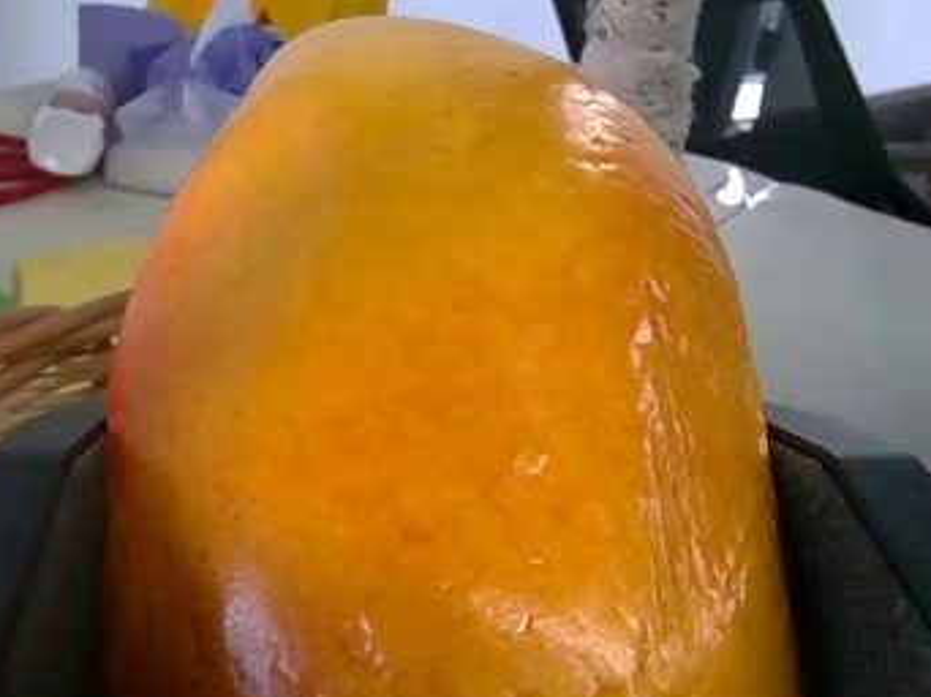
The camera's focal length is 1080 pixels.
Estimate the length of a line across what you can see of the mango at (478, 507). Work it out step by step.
Actual size ≈ 4.9 cm
Edges: (110, 507), (774, 507)
Size in pixels = 774 - 110 = 664 px
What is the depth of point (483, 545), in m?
0.068
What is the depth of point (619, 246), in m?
0.081
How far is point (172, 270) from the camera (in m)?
0.085
